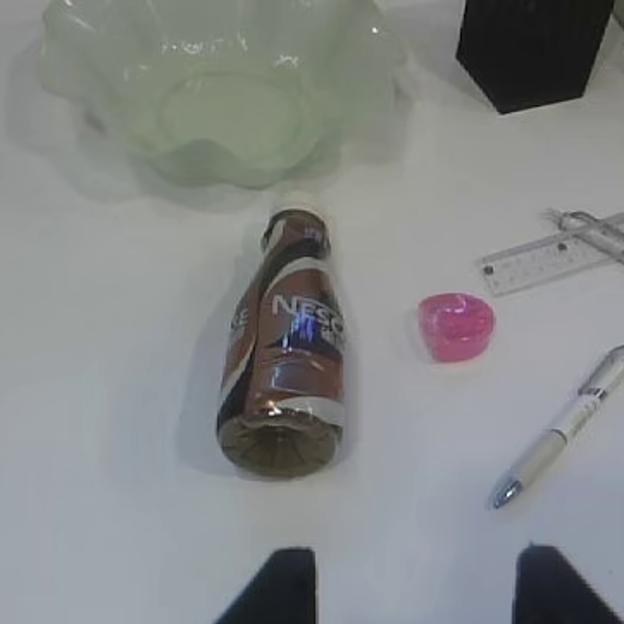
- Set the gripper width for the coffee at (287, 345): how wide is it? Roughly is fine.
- 5 cm
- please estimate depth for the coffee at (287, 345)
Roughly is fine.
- 39 cm
